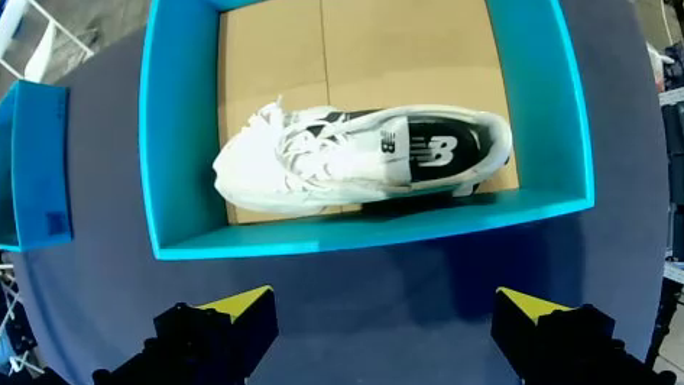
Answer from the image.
(1) the white sneaker seen at (297, 162) how wide
A) 1 inch
B) 2 inches
C) 3 inches
Solution: C
(2) Nearer to camera: the box seen at (383, 44), or the white sneaker seen at (297, 162)?
A) the white sneaker
B) the box
Solution: A
